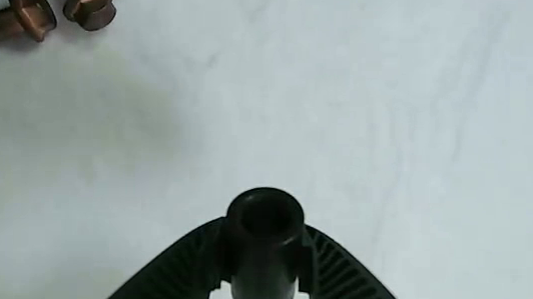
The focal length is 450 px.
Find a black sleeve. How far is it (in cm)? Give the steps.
Position in the image: (264, 276)
Endpoints: (226, 253), (304, 253)
Span in pixels = 304 - 226 = 78 px
True span ~ 2.0 cm
Depth = focal length * true span / span in pixels = 450 * 2.0 / 78 = 11.5 cm
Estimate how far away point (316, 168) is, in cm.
20.2
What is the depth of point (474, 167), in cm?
21.7
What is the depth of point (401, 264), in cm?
20.9
